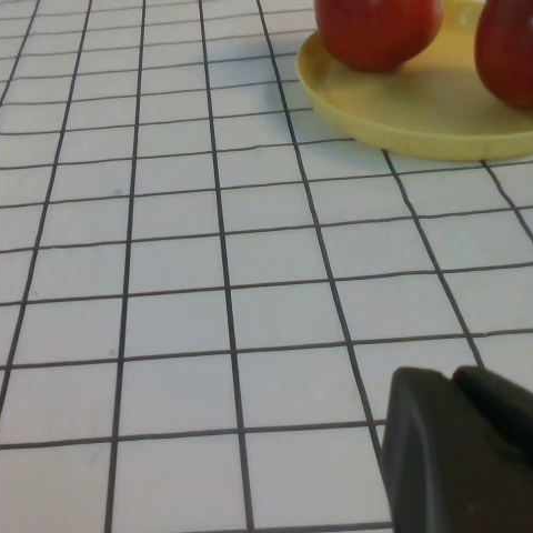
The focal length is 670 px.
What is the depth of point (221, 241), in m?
0.34
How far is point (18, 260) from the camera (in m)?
0.35
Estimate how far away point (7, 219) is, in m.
0.37
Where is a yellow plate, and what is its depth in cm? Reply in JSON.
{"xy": [430, 110], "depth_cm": 40.2}
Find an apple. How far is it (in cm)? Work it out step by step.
Pixel: (371, 36)
Edges: (321, 35), (435, 35)
Size in pixels = 435 − 321 = 114 px
Real size ≈ 6.8 cm
Depth = focal length × real size / size in pixels = 670 × 6.8 / 114 = 40.0 cm
